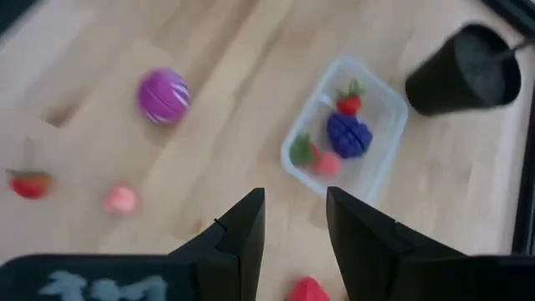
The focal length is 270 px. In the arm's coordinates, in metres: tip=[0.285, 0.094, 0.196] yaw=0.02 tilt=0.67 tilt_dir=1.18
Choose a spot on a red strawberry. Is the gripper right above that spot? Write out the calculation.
Red strawberry: at (30, 183)
Spot straight below the gripper: (222, 211)
Error right in the image ≈ -0.174 m
Error up in the image ≈ 0.021 m
Image right, in the arm's axes = (cos(yaw), sin(yaw)) = (cos(0.02), sin(0.02)) = (1.000, 0.020)
Image up, in the arm's axes = (-sin(yaw), cos(yaw)) = (-0.020, 1.000)
Move = error right * image right + error up * image up = -0.174 * (1.000, 0.020) + 0.021 * (-0.020, 1.000) = (-0.174, 0.018) m
Target = tip + move = (0.285, 0.094) + (-0.174, 0.018) = (0.111, 0.112) m
Length of the move = sqrt((-0.174)^2 + 0.018^2) = 0.175 m
Lined up (within 0.02 m)? 0.175 >= 0.02, so no
